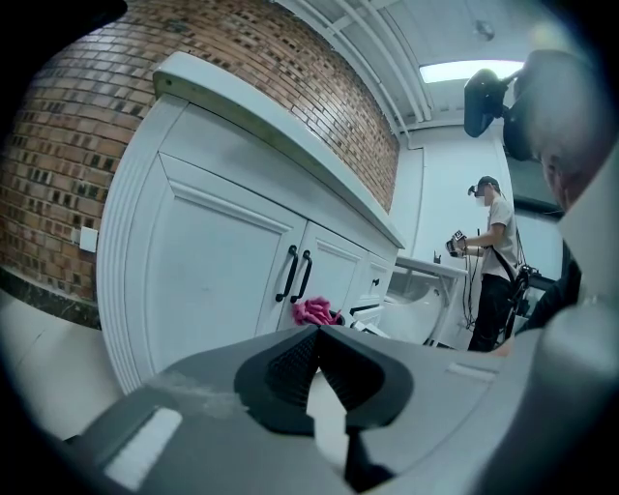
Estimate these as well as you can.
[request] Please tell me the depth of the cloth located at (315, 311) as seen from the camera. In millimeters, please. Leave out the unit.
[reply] 320
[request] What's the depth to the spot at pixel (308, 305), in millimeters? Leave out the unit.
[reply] 332
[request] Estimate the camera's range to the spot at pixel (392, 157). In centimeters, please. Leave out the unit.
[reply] 154.8
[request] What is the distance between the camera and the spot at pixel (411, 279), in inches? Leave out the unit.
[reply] 51.8
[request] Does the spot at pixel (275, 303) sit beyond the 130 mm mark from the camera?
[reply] Yes
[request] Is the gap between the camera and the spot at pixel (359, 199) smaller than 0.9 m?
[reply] Yes
